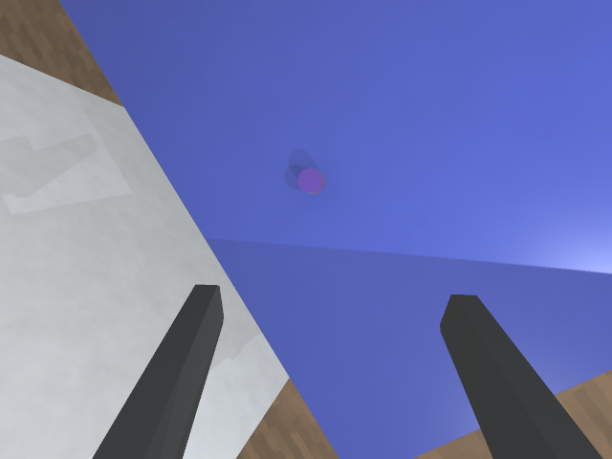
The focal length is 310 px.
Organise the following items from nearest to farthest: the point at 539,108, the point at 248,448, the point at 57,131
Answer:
the point at 539,108 → the point at 57,131 → the point at 248,448

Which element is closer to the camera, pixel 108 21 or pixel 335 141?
pixel 335 141

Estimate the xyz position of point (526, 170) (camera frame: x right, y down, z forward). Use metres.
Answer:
(0.213, -0.057, 0.296)

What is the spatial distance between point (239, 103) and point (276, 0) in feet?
0.411

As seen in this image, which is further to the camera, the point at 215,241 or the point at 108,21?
the point at 108,21

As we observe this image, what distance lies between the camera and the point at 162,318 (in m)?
0.718

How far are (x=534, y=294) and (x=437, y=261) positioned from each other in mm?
91

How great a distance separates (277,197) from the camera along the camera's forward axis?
36.6 cm

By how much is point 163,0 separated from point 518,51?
1.403 ft

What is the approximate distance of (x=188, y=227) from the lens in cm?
104.0

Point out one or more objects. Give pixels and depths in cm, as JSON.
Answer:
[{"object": "cap", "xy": [312, 181], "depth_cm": 33.2}]

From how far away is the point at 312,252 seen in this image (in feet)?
1.167

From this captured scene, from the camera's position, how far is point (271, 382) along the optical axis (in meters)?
0.909

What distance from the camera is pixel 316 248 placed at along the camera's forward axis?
354 millimetres

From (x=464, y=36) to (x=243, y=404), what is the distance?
0.845 metres

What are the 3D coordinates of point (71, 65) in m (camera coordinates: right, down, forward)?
(-1.238, -0.865, 1.614)

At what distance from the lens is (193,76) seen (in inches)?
15.47

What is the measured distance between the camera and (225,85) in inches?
15.00
